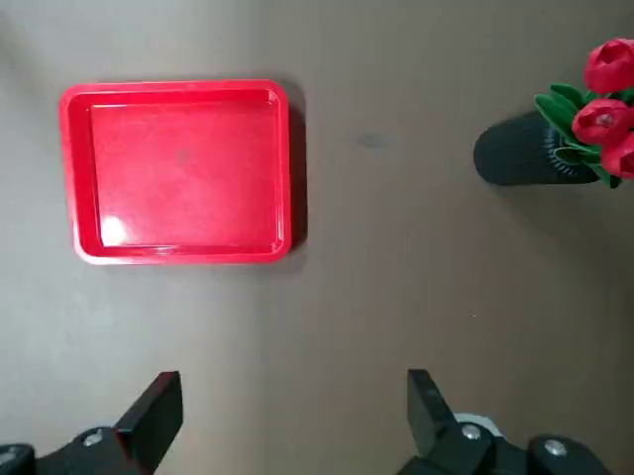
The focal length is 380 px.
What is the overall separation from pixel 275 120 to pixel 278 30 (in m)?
0.130

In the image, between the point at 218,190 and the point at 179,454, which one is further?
the point at 179,454

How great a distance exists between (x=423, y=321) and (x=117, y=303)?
0.493m

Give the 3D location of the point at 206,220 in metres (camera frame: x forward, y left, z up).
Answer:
(0.595, 0.174, 0.030)

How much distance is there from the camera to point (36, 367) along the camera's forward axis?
0.631 m

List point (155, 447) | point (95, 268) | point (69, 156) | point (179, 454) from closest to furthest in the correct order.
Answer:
point (155, 447), point (69, 156), point (95, 268), point (179, 454)

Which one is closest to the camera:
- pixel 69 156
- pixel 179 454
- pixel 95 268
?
pixel 69 156

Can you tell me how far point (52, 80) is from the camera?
0.571 meters

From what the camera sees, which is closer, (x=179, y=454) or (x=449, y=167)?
(x=449, y=167)

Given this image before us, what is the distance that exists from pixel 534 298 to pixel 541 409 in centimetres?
19.1

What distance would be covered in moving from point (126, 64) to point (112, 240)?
0.880ft

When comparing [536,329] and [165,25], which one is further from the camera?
[536,329]

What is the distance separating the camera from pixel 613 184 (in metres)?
0.334

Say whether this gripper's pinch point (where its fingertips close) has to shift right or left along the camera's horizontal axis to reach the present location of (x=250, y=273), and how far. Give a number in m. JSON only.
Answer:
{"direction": "left", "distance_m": 0.099}

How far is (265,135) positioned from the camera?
57.7cm

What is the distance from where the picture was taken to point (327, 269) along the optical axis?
1.983ft

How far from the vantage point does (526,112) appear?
0.570 m

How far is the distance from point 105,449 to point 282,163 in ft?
1.595

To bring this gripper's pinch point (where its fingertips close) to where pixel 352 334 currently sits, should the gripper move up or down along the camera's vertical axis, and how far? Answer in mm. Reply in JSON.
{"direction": "down", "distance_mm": 100}

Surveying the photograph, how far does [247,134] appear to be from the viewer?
1.894ft

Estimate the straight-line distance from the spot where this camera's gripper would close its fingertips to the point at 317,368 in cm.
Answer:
49.5

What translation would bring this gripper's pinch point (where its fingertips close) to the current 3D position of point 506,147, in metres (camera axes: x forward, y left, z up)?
(0.328, -0.248, 0.171)

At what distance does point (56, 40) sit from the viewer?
564 millimetres

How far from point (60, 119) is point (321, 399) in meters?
0.584

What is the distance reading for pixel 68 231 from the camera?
60.1 cm

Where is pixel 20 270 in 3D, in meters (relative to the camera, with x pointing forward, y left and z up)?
(0.610, 0.478, -0.050)

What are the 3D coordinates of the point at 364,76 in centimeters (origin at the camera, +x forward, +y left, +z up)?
(56.6, -6.8, 24.1)
